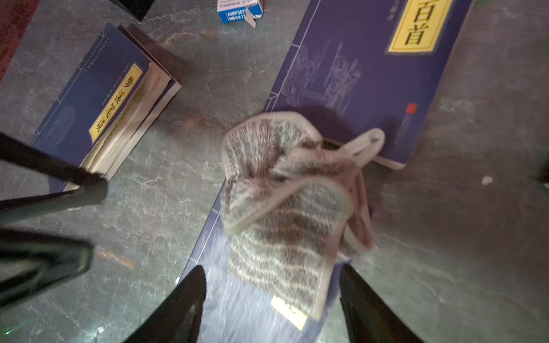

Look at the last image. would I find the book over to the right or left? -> right
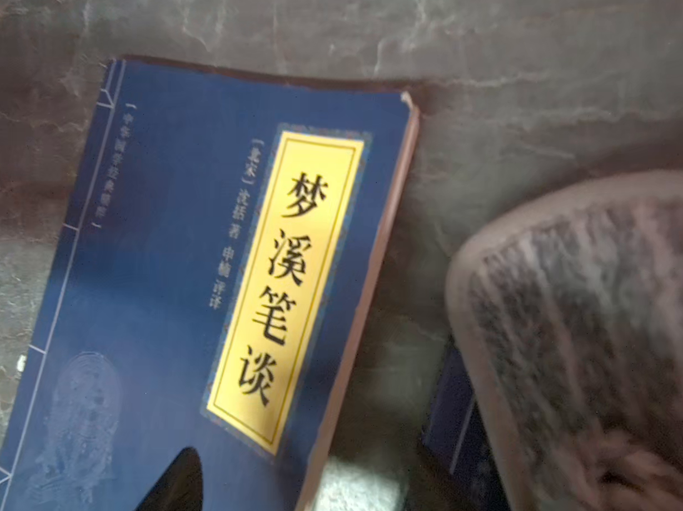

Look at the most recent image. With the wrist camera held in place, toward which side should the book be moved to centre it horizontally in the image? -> right
